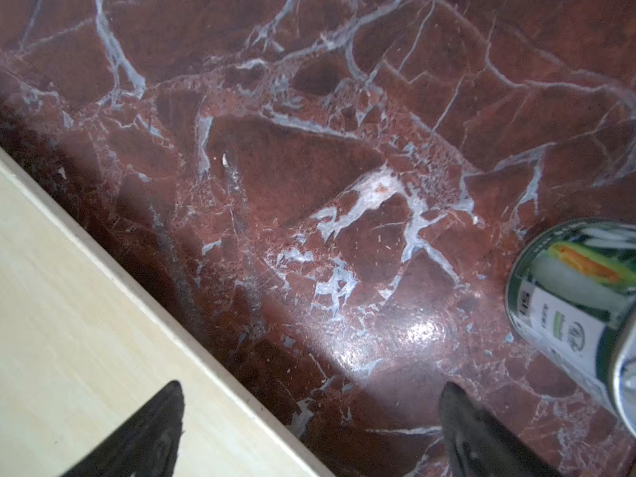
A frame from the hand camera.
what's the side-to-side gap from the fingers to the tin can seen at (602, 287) 11.2 cm to the right.
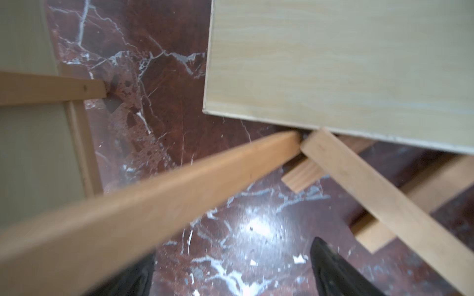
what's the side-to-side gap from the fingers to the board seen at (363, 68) 8.7 cm to the right.
